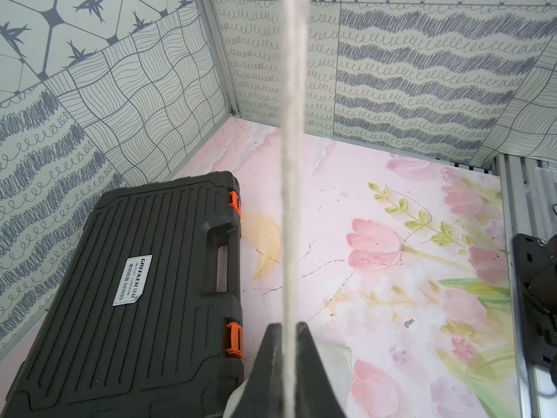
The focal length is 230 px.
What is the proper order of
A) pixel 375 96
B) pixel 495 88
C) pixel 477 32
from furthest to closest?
1. pixel 375 96
2. pixel 495 88
3. pixel 477 32

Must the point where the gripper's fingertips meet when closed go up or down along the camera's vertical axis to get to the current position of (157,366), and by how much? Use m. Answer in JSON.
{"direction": "down", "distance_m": 0.130}

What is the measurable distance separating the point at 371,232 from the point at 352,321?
16.1 centimetres

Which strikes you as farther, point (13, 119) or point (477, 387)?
point (13, 119)

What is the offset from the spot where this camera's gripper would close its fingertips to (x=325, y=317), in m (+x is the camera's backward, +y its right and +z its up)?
(-0.277, 0.072, -0.112)

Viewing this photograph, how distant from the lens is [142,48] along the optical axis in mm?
487

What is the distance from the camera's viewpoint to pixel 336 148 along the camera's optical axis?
59.4cm

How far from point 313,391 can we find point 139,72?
2.004ft

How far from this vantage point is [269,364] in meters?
0.073

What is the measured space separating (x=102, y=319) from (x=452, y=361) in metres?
0.486

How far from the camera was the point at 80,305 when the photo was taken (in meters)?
0.353

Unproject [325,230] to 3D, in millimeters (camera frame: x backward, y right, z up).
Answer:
(-462, 93, -40)

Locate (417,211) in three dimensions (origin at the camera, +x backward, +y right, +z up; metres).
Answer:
(-0.461, 0.280, -0.004)

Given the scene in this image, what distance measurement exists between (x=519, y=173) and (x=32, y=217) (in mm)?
935

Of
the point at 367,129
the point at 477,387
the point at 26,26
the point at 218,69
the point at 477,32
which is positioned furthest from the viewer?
the point at 218,69

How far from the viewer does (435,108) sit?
51.7 cm

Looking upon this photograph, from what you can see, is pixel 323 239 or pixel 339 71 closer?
pixel 323 239

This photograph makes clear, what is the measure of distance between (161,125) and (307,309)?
511 mm

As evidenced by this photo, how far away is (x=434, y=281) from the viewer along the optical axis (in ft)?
1.251

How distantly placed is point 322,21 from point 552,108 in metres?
0.479

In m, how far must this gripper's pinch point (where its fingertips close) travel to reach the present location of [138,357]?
0.298

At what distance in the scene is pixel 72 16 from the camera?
1.248 ft

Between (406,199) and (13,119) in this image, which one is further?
(406,199)

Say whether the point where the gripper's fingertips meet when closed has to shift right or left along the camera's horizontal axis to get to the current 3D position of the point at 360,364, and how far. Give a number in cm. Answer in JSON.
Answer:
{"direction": "right", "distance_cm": 11.3}

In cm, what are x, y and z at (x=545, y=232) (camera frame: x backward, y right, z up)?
(-40.3, 48.1, -3.9)

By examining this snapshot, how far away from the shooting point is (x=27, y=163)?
382 mm

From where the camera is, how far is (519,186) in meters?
0.463
